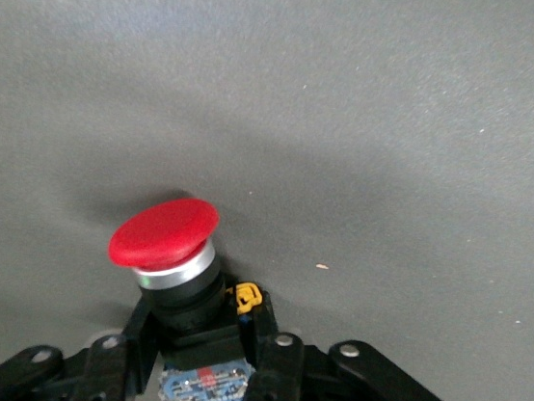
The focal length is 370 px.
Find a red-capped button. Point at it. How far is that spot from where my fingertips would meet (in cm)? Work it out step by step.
Where the fingertips would meet: pixel (207, 328), depth ≈ 16.4 cm
Red-capped button: pixel (162, 236), depth ≈ 12.1 cm
Ahead = object depth − fingertip depth = 12.1 − 16.4 = -4.3 cm
Right of the fingertips ≈ -1.2 cm
Down from the fingertips ≈ -4.6 cm
Straight-line distance = √(ahead² + right² + down²) = √((-4.3)² + (-1.2)² + (-4.6)²) = 6.4 cm
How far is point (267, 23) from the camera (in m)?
0.124
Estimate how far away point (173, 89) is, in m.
0.129
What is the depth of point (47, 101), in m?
0.129
